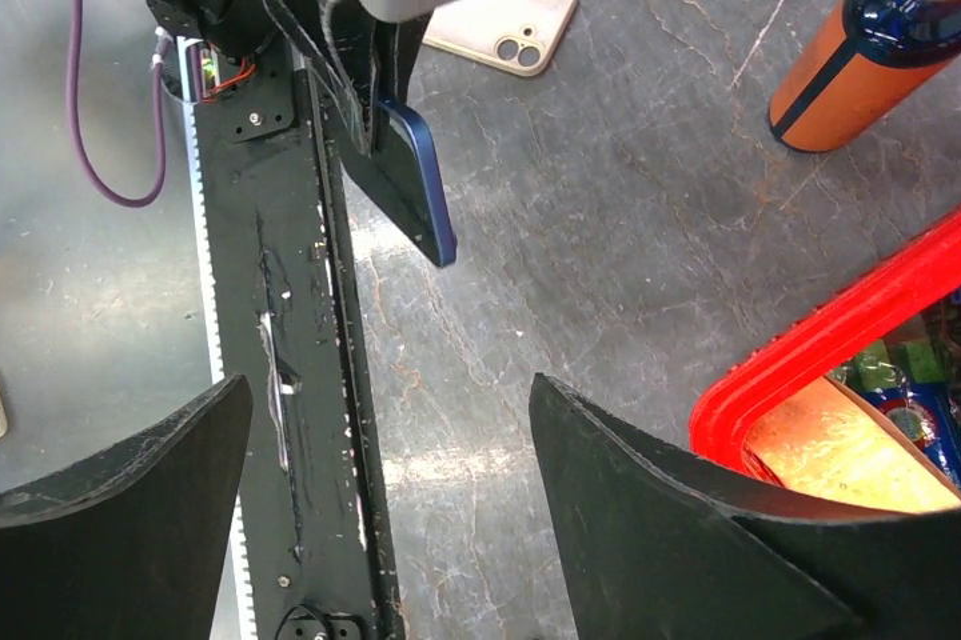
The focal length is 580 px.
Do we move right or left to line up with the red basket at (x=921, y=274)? Looks like right.
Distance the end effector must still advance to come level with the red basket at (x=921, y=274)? About 2.6 cm.
